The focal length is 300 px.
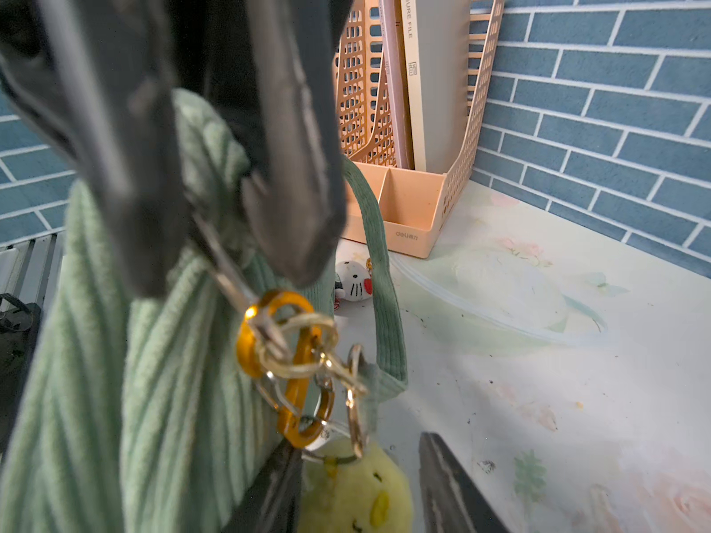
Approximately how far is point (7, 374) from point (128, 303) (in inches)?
15.07

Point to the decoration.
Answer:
(339,505)

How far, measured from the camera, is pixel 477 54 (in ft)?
1.63

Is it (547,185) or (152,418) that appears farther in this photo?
(547,185)

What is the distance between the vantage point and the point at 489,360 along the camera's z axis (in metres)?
0.31

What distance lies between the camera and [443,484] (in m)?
0.07

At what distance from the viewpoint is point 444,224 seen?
50.0 cm

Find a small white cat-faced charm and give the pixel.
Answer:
(353, 282)

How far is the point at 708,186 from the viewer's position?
385 mm

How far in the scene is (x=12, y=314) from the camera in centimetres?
32.7

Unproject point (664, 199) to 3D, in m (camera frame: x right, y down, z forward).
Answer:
(0.429, -0.087, 0.423)

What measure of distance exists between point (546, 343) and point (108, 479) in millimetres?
367

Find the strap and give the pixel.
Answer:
[383,300]

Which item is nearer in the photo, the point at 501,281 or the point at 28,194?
the point at 501,281

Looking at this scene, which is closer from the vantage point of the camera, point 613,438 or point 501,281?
point 613,438

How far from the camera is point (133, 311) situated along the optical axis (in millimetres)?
61

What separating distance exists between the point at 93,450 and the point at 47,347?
2.2 cm

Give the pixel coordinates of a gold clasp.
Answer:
(355, 397)

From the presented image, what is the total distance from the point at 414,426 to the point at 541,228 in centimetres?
38.2

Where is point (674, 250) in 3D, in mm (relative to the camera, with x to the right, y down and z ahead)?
(455, -22, 432)

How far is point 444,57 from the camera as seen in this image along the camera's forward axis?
418mm
